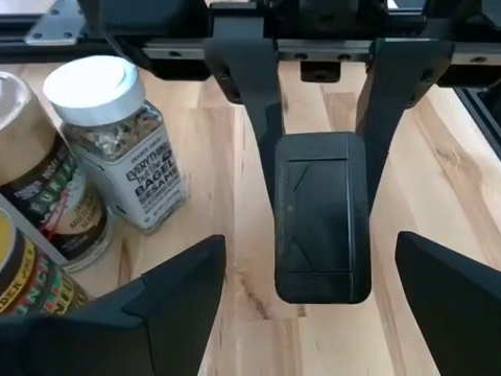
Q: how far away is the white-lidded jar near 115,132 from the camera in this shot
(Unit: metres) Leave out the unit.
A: 0.171
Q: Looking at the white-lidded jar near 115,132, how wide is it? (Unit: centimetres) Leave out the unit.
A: 5.1
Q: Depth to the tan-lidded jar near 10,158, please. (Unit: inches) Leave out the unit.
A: 5.8
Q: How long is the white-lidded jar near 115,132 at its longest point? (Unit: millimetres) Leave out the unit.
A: 109
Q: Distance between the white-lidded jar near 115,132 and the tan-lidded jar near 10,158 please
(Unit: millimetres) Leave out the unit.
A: 45
